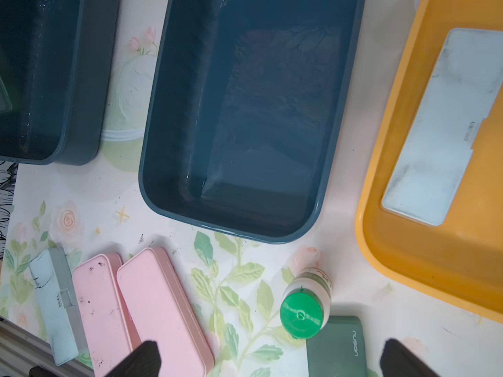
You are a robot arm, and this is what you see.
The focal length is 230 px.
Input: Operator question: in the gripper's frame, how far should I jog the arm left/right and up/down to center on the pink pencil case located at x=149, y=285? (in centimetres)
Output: It's 19 centimetres to the left and 16 centimetres down.
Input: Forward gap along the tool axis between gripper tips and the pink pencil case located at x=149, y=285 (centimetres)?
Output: 21 centimetres along the approach axis.
